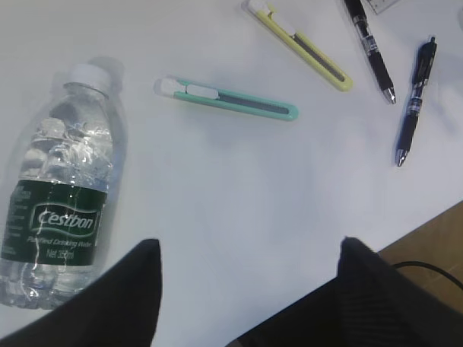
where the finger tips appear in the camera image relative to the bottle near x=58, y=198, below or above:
below
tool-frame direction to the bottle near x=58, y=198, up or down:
down
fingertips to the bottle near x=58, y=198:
7.3 inches
